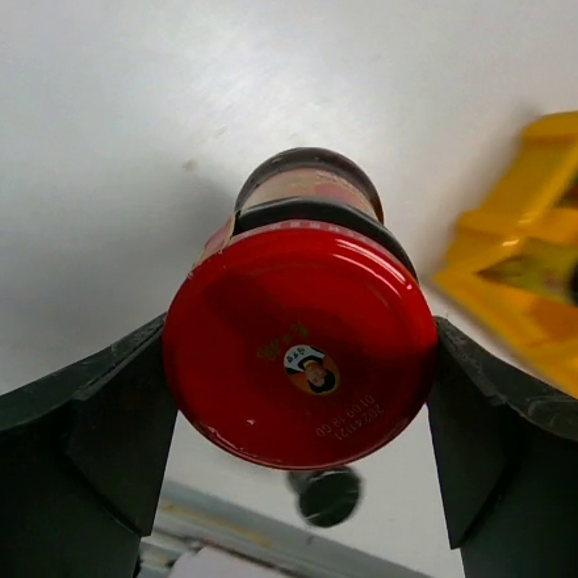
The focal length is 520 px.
Query: check: width of the wide red cap at (301, 338) < 30 mm? Return a boolean.
Result: False
